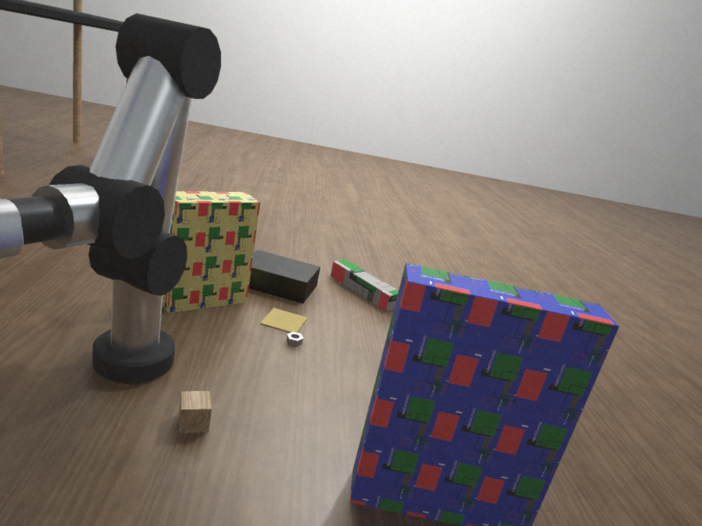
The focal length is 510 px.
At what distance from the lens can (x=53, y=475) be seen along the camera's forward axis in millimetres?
563

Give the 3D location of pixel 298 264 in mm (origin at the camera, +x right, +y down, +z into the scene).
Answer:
(-116, 3, 1136)

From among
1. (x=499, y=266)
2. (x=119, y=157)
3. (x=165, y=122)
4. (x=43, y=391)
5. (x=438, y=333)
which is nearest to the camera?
(x=438, y=333)

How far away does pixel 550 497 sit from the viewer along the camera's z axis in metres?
0.685

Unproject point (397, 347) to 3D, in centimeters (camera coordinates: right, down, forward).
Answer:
(4.9, 8.8, 53.2)

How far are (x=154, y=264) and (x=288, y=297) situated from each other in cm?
42.6

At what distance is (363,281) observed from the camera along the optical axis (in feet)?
3.785

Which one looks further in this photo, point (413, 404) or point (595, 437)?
point (595, 437)

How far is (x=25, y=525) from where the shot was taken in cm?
50.3

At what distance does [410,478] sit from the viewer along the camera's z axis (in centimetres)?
59.0

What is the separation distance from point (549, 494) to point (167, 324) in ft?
2.146

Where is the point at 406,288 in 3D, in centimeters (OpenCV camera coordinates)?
(5.5, 2.6, 50.8)

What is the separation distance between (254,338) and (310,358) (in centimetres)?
10.8

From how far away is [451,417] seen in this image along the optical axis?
0.557m

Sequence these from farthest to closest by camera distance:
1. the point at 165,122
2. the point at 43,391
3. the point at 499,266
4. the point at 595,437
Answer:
1. the point at 499,266
2. the point at 595,437
3. the point at 43,391
4. the point at 165,122

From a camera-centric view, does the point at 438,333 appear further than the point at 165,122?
No

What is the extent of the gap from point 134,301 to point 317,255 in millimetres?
682

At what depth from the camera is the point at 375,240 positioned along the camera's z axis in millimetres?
1564

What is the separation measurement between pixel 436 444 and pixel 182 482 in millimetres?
294

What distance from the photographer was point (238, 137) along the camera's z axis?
2764 mm

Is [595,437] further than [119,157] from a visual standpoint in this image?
Yes

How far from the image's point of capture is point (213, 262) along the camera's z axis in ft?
3.089

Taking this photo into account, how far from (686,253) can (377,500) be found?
2245mm
